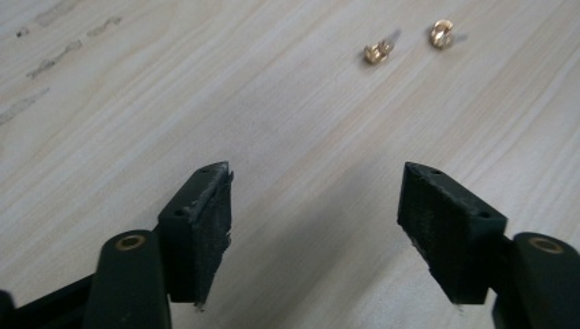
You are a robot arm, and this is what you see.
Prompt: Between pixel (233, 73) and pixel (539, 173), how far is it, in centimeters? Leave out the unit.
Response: 15.3

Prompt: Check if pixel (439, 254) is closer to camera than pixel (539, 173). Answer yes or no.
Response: yes

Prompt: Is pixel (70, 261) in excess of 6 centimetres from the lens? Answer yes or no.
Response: yes

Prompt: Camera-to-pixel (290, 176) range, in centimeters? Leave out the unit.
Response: 13.4

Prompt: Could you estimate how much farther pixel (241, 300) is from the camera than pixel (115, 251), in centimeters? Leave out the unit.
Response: 5.8

